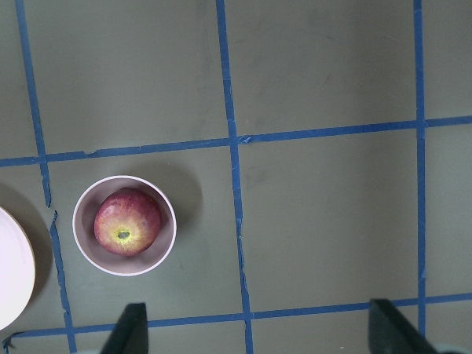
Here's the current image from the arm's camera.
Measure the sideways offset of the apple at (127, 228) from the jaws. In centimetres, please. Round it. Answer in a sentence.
Lining my fingers up with the apple at (127, 228) takes a sideways move of 13 centimetres to the left.
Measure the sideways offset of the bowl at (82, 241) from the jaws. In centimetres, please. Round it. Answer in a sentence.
Lining my fingers up with the bowl at (82, 241) takes a sideways move of 19 centimetres to the left.
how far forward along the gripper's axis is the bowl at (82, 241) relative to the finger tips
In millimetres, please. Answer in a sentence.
For the fingertips to be even with the bowl at (82, 241), the arm must advance 263 millimetres.
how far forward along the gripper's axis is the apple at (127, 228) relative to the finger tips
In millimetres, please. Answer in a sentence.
In the pointing direction, the distance still to close between the jaws and the apple at (127, 228) is 244 millimetres.
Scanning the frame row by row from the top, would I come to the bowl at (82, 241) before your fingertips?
Yes.
